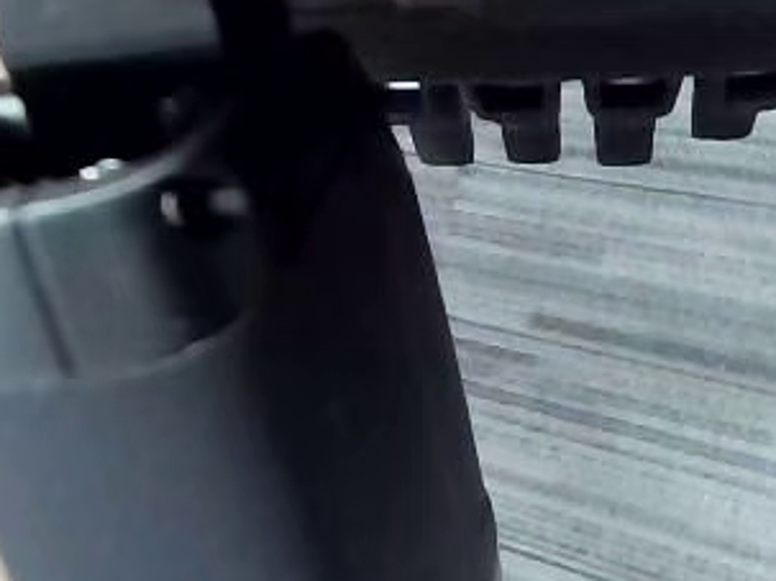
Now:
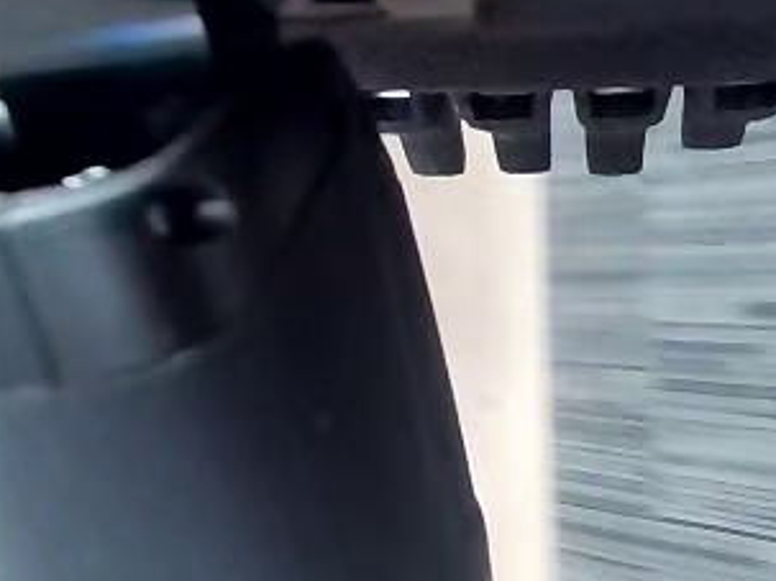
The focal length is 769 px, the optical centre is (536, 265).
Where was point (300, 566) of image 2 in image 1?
on the gripper
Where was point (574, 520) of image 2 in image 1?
hidden
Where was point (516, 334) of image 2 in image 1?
hidden
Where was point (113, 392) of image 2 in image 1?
on the gripper
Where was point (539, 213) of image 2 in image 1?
hidden
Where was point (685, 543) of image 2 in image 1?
hidden
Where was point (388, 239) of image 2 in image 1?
on the gripper
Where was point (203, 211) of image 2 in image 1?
on the gripper
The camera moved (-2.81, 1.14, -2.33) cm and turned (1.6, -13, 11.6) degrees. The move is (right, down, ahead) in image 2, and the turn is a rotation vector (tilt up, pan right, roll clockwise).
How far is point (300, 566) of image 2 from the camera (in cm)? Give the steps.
Same point in image 1: it moves with the camera, so can't triangulate
Depth ≈ 5.8 cm
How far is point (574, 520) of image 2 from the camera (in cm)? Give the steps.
Same point in image 1: hidden, so can't triangulate
Depth ≈ 77.0 cm
